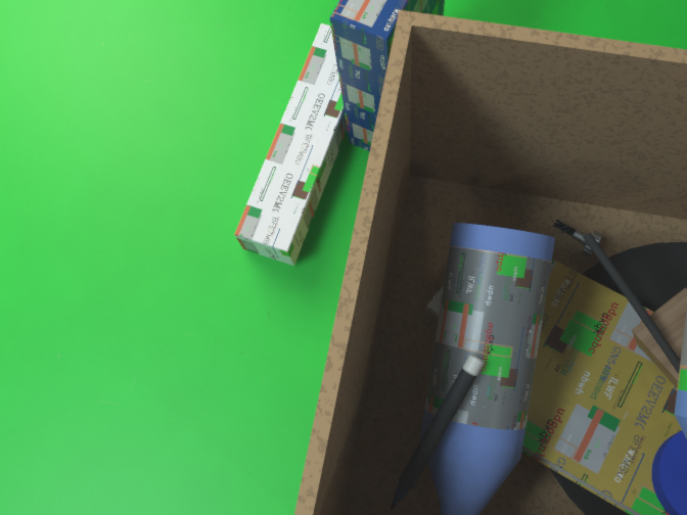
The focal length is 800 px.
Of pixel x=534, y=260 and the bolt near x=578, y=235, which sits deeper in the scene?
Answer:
bolt near x=578, y=235
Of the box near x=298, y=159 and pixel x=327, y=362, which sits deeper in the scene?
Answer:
box near x=298, y=159
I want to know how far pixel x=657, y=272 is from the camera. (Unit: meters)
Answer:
0.600
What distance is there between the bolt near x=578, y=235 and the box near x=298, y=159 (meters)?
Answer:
0.225
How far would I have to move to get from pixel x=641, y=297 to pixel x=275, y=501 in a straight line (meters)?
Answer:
0.313
